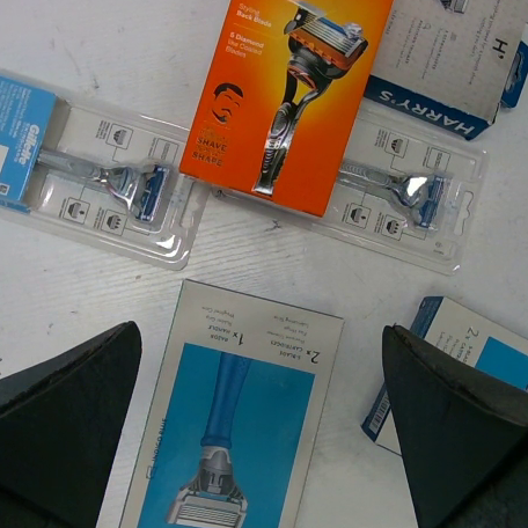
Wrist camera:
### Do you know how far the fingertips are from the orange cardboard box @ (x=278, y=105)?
0.19 metres

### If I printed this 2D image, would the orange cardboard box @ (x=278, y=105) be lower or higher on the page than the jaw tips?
higher

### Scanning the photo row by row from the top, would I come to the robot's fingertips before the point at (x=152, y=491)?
yes

